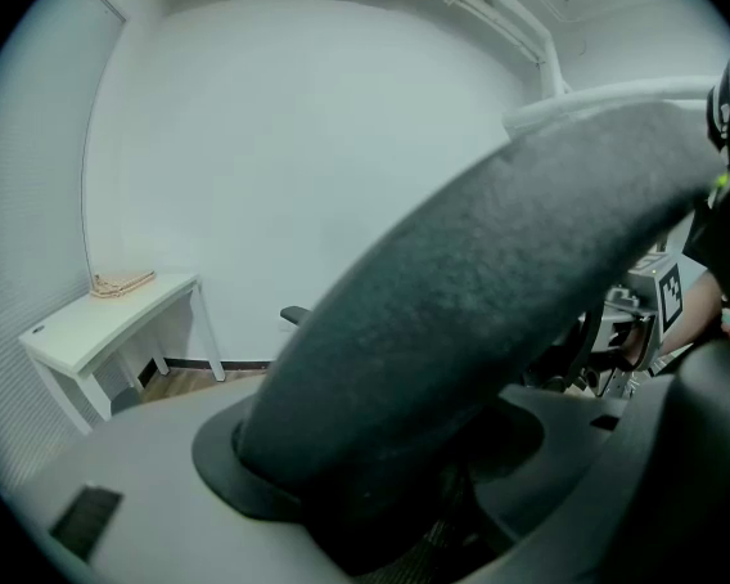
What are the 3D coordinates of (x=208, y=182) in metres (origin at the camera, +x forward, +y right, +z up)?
(0.761, -0.822, 0.555)

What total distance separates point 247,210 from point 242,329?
71.4 cm

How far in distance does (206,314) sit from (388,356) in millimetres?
1351

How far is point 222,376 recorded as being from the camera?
1.132 m

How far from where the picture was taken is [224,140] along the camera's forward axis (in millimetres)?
703

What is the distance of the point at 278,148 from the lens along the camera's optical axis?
796 mm

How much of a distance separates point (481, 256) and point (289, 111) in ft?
3.991

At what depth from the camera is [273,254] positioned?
0.991 m

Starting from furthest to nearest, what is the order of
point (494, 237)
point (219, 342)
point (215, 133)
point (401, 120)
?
point (219, 342)
point (401, 120)
point (215, 133)
point (494, 237)

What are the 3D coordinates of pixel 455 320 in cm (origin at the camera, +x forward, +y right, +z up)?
(6.3, 3.1, -1.0)

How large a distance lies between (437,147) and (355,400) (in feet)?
4.530

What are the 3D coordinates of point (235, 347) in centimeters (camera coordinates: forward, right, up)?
(113.0, -84.3, -37.7)

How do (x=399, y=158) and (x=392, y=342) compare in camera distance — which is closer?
(x=392, y=342)

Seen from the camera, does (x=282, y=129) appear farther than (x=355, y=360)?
Yes

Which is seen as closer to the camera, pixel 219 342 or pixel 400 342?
pixel 400 342

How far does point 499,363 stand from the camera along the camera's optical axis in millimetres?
64

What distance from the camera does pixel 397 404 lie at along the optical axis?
2.66 inches

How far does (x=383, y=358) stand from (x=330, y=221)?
1040 mm

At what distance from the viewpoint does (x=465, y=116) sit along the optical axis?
36.26 inches

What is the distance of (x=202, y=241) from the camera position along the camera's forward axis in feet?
2.818

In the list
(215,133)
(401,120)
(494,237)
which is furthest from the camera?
(401,120)

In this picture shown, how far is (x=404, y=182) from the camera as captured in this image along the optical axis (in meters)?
1.014

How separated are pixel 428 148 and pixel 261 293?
1.329 meters
